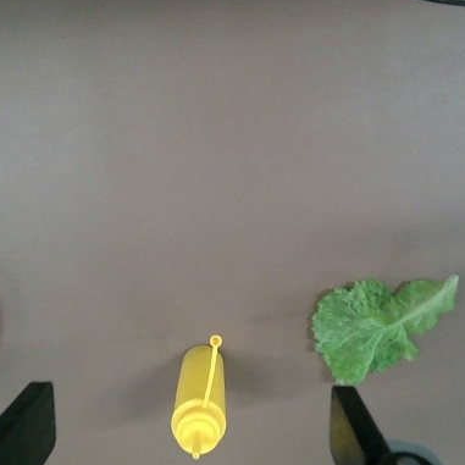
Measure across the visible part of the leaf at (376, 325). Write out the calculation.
Real span ≈ 15.9 cm
Opposite edges: (317, 345), (454, 301)
Span in pixels = √((454 - 317)² + (345 - 301)²) = 144 px
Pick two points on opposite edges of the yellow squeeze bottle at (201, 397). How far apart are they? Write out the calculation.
Real span ≈ 4.4 cm
Opposite edges: (176, 397), (223, 397)
Span in pixels = 223 - 176 = 47 px
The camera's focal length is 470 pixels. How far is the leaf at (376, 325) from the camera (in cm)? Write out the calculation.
Depth = focal length · real span / span in pixels = 470 · 15.9 / 144 = 51.9 cm
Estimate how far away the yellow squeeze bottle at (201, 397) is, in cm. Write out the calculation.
Depth = focal length · real span / span in pixels = 470 · 4.4 / 47 = 44.0 cm
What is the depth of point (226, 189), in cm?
52.9
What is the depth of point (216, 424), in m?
0.40
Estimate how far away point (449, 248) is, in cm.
54.7
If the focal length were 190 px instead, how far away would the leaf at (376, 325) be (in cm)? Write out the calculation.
Depth = focal length · real span / span in pixels = 190 · 15.9 / 144 = 21.0 cm
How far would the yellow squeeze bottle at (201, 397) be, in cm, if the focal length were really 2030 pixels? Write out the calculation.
Depth = focal length · real span / span in pixels = 2030 · 4.4 / 47 = 190.0 cm
